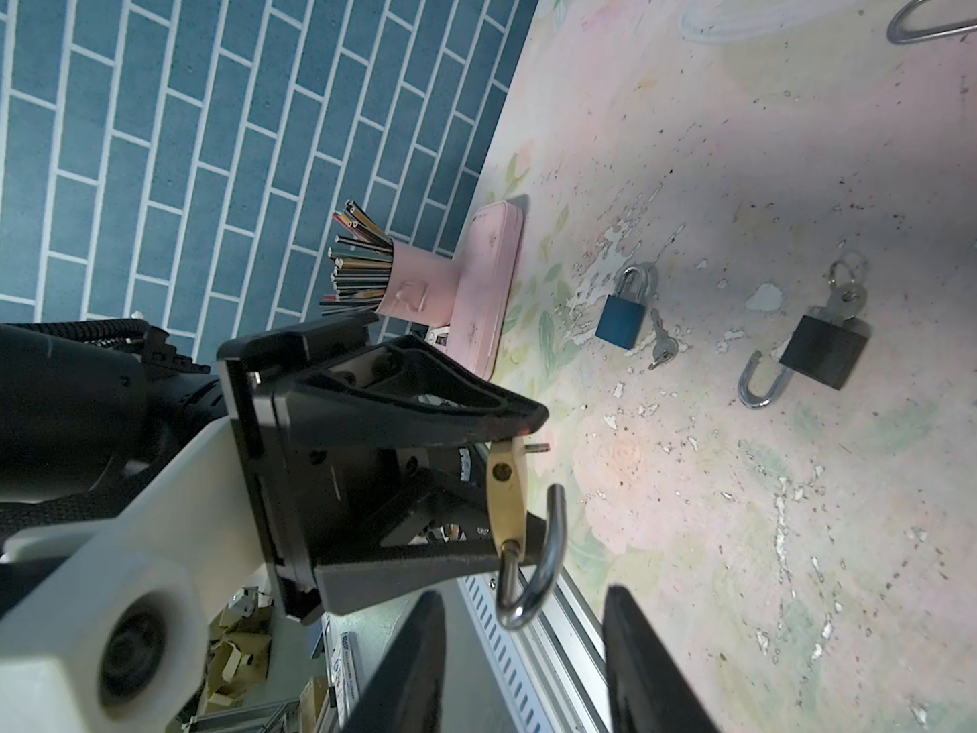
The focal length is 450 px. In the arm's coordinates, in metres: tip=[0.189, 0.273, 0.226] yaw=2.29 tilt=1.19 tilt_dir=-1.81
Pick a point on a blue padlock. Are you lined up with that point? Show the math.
Blue padlock: at (625, 320)
Spot straight below the gripper: (895, 578)
Error right in the picture: about -0.125 m
Error up in the picture: about 0.170 m
Picture right, in the arm's axes = (cos(yaw), sin(yaw)) = (cos(2.29), sin(2.29)) = (-0.659, 0.752)
Picture up, in the arm's axes = (-sin(yaw), cos(yaw)) = (-0.752, -0.659)
Move = error right * picture right + error up * picture up = -0.125 * (-0.659, 0.752) + 0.170 * (-0.752, -0.659) = (-0.045, -0.206) m
New position = tip + move = (0.189, 0.273) + (-0.045, -0.206) = (0.144, 0.067) m
Length of the move = sqrt((-0.045)^2 + (-0.206)^2) = 0.211 m
Lined up (within 0.02 m)? 0.211 >= 0.02, so no
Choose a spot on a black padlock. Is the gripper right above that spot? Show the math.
Black padlock: at (826, 352)
Spot straight below the gripper: (895, 578)
Error right in the picture: about 0.002 m
Error up in the picture: about 0.102 m
Picture right, in the arm's axes = (cos(yaw), sin(yaw)) = (cos(2.29), sin(2.29)) = (-0.659, 0.752)
Picture up, in the arm's axes = (-sin(yaw), cos(yaw)) = (-0.752, -0.659)
Move = error right * picture right + error up * picture up = 0.002 * (-0.659, 0.752) + 0.102 * (-0.752, -0.659) = (-0.078, -0.066) m
New position = tip + move = (0.189, 0.273) + (-0.078, -0.066) = (0.111, 0.207) m
Length of the move = sqrt((-0.078)^2 + (-0.066)^2) = 0.102 m
Lined up (within 0.02 m)? 0.102 >= 0.02, so no
